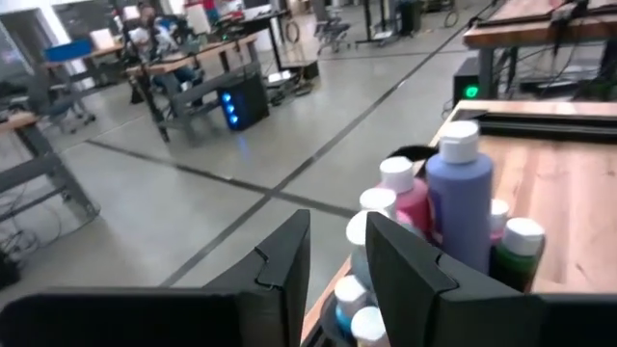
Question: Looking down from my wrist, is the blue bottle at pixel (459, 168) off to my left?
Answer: No.

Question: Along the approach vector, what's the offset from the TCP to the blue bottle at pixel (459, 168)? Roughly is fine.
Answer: 5 inches.

